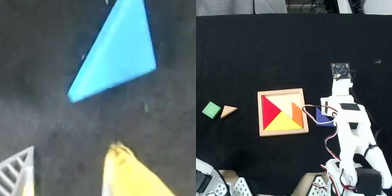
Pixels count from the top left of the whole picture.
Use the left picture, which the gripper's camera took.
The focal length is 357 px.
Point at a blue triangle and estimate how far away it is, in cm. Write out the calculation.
Position in the image: (116, 48)
Edges: (97, 36), (156, 67)
Size in the image = √((156 − 97)² + (67 − 36)²) = 67 px
Actual size ≈ 2.7 cm
Depth = focal length × actual size ÷ size in the image = 357 × 2.7 ÷ 67 = 14.4 cm
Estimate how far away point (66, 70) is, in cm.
13.6
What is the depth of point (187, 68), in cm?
14.7
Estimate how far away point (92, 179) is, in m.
0.161
